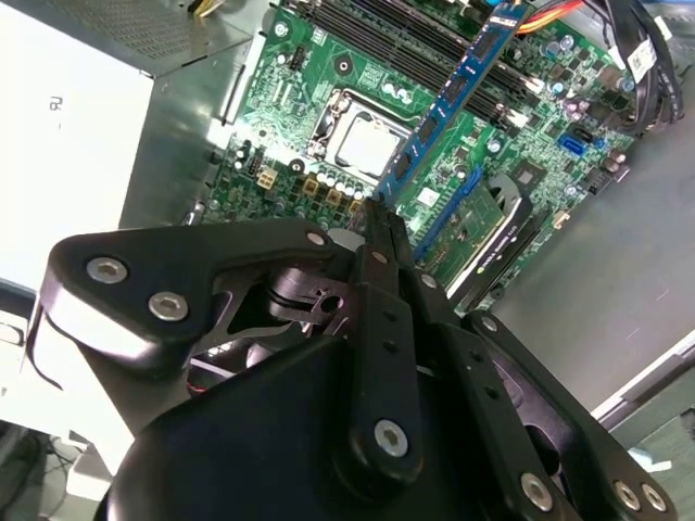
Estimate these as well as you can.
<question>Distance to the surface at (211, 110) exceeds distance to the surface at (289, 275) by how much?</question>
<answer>14.2 centimetres</answer>
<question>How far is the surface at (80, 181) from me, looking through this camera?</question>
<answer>16.4 centimetres</answer>
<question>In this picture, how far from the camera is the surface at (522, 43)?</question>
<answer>25.7 centimetres</answer>
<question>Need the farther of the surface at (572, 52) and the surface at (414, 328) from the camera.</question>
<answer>the surface at (572, 52)</answer>
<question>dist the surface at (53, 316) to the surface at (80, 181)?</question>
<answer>11.6 centimetres</answer>
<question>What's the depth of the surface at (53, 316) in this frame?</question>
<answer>6.9 centimetres</answer>
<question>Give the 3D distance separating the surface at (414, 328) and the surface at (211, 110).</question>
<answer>19.9 centimetres</answer>
